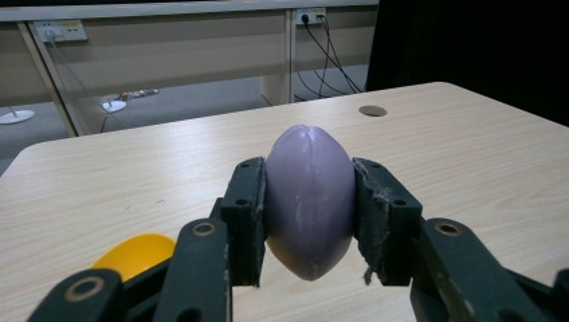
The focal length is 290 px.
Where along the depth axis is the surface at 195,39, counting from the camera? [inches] The surface at 195,39 sits about 67.5 in away.
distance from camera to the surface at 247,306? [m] Roughly 0.217 m.
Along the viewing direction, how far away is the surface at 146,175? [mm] I'd say 361 mm.
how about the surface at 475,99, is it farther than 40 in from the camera No
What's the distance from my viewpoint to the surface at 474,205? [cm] Approximately 31.1 cm.
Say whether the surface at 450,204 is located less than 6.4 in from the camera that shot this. No
